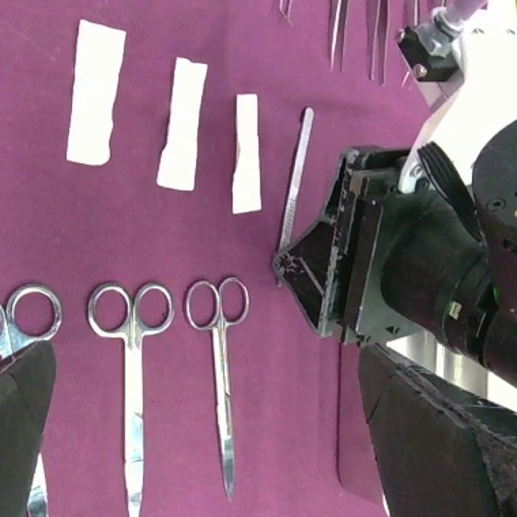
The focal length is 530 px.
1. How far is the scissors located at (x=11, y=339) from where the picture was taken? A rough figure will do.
around 10 inches
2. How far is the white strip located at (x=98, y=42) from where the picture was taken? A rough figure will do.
around 11 inches
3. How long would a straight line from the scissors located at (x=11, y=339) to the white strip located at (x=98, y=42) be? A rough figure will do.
around 6 inches
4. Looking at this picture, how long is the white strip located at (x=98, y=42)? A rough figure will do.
around 3 inches
